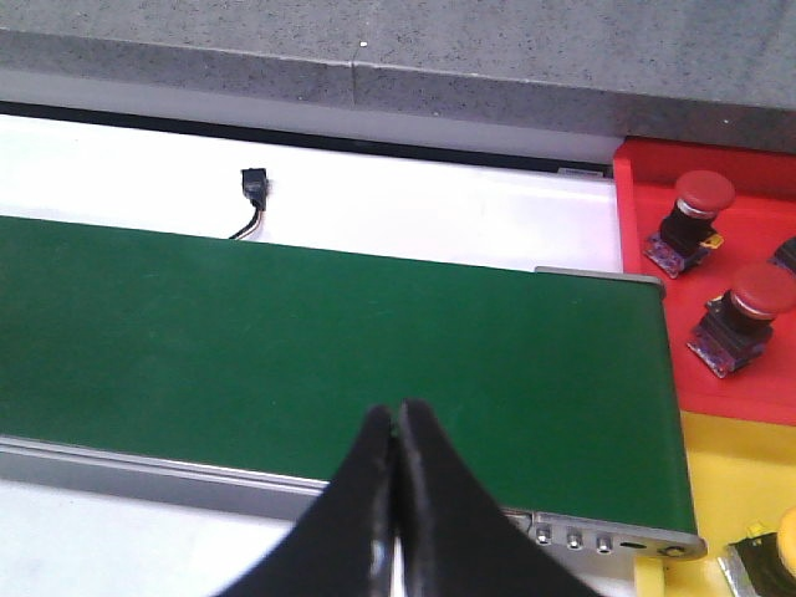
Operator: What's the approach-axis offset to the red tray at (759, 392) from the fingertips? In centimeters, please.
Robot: 25.4 cm.
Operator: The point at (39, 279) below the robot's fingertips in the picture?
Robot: No.
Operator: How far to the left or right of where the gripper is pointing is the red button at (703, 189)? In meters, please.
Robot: Right 0.200 m.
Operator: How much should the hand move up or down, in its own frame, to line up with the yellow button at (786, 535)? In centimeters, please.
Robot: Down 13.2 cm.
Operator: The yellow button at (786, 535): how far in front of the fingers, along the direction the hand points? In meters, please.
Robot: 0.123 m.
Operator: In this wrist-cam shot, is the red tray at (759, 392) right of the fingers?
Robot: Yes.
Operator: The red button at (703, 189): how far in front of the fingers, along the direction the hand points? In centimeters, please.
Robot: 31.1 cm.
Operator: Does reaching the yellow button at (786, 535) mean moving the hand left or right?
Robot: Right.
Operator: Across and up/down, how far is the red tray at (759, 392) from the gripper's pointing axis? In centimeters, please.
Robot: Right 23.2 cm, down 13.5 cm.
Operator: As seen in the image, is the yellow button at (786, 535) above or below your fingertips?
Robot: Below.
